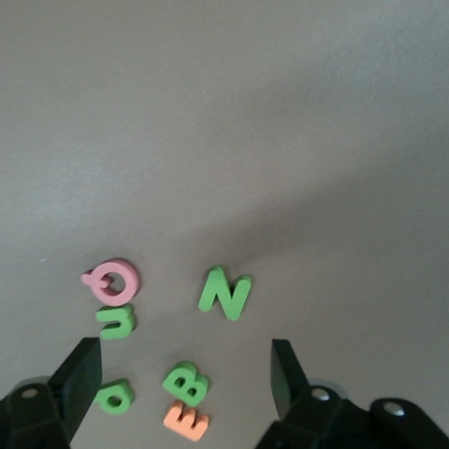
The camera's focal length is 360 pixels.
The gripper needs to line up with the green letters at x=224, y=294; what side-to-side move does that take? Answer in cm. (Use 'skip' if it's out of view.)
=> 2.1 cm right.
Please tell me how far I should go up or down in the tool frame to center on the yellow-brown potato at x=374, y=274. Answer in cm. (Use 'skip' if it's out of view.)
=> skip
